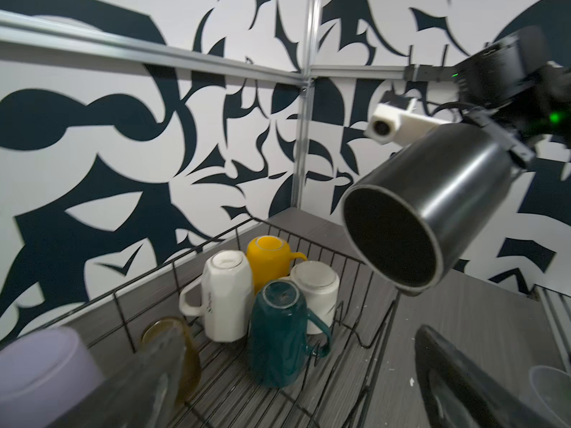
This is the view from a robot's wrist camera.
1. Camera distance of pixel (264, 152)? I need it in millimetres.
763 mm
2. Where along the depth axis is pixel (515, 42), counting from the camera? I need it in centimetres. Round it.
22 cm
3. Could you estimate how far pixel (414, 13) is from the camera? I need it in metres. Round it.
0.58 m
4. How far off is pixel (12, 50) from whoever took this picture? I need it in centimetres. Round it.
32 cm
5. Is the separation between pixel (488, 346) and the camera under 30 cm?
No
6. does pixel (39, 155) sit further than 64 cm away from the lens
No
